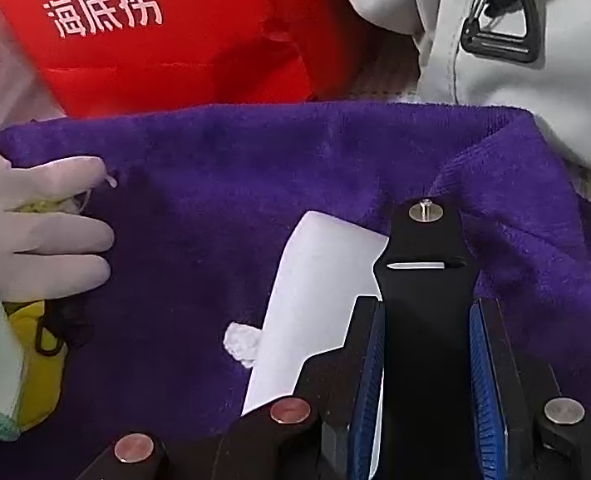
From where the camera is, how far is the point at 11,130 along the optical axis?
310 mm

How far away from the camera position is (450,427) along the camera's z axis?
0.107 meters

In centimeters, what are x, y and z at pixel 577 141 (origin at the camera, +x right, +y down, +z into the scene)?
(11.4, -4.0, 18.3)

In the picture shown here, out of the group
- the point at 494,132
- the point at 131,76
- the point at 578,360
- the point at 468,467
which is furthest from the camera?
the point at 131,76

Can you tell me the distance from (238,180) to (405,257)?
0.454 feet

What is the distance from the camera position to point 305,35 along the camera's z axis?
231mm

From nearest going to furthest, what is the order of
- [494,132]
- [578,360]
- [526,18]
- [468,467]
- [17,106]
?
[468,467]
[578,360]
[526,18]
[494,132]
[17,106]

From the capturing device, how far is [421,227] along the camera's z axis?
13.8cm

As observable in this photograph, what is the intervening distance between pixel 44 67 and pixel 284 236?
0.228 m

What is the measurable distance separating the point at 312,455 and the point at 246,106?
0.192 meters

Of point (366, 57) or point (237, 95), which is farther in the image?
point (366, 57)

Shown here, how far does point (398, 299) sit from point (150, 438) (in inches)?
2.77

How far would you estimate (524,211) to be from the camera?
0.526ft

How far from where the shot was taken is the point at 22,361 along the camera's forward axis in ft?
0.634

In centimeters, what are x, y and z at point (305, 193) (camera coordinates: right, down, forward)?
(0.4, -2.1, 23.4)

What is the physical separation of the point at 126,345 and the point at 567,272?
0.186m

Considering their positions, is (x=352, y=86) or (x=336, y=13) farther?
(x=352, y=86)

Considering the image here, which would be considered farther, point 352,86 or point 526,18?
point 352,86

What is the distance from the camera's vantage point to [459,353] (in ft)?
0.373

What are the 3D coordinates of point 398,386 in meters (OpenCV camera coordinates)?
(0.023, 0.034, 0.114)

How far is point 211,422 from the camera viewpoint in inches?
7.51

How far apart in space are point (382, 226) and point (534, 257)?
7.7 centimetres

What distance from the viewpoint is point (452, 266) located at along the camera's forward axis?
0.127 metres
